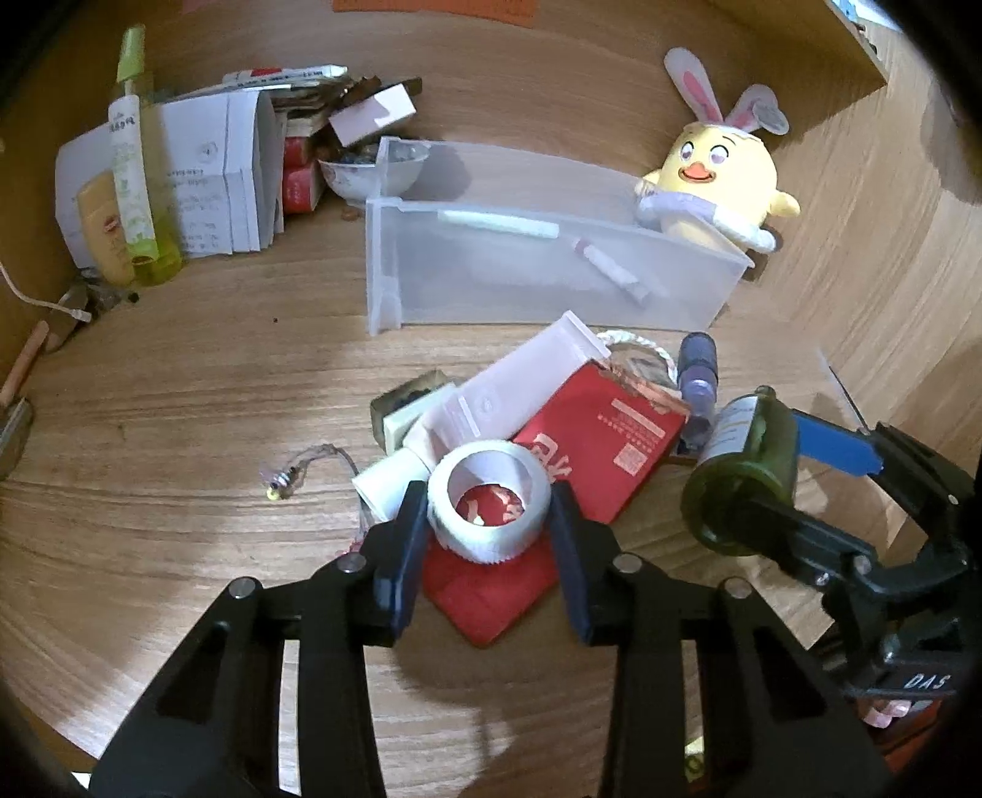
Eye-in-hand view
(1) How far should the jaws open to grab the tape roll @ [506, 464] (centimetres)?
Solution: about 4 cm
(2) What distance is the tape roll @ [506, 464] from the camera at (centimetres)?
Solution: about 12 cm
